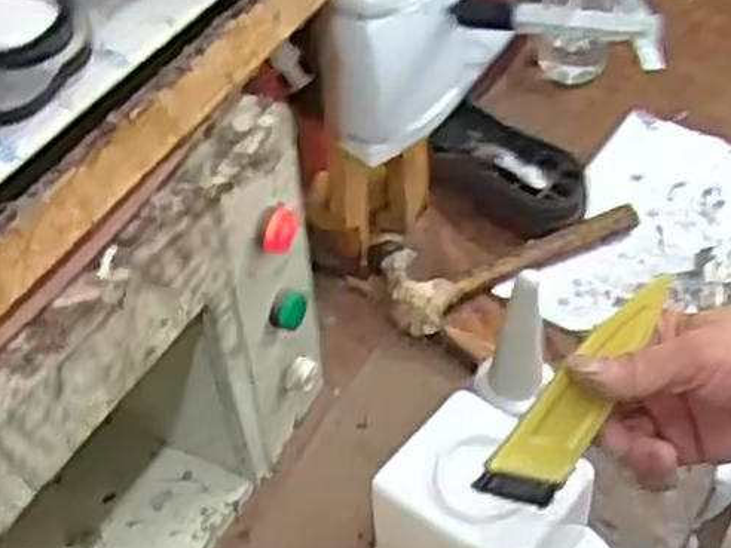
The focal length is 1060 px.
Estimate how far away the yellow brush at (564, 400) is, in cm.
48.2
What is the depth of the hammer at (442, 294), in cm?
92.1
